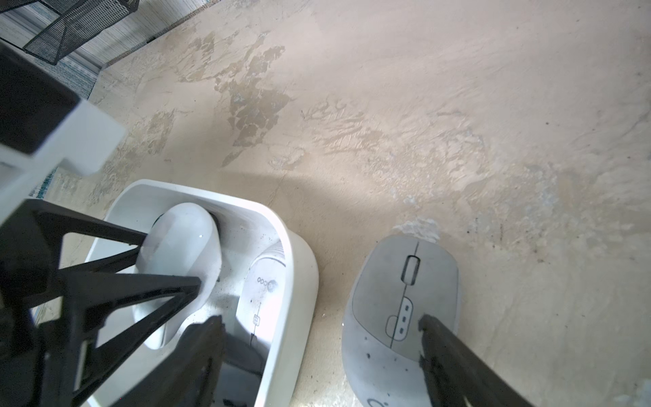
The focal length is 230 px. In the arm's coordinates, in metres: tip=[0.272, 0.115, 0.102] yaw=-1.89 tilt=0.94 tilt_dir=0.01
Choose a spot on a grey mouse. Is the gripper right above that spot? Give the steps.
Grey mouse: at (405, 286)
Going straight down, the gripper lands at: (357, 324)
Offset right in the image ≈ 0.030 m
Offset up in the image ≈ 0.020 m
Image right, in the arm's axes = (cos(yaw), sin(yaw)) = (cos(-1.89), sin(-1.89)) = (-0.314, -0.949)
Image up, in the arm's axes = (-sin(yaw), cos(yaw)) = (0.949, -0.314)
Move = offset right × image right + offset up × image up = 0.030 × (-0.314, -0.949) + 0.020 × (0.949, -0.314) = (0.010, -0.035) m
Goal = tip + move = (0.272, 0.115) + (0.010, -0.035) = (0.282, 0.080) m
Length of the move = √(0.010² + (-0.035)²) = 0.036 m
Lined up (within 0.02 m)? 0.036 ≥ 0.02, so no
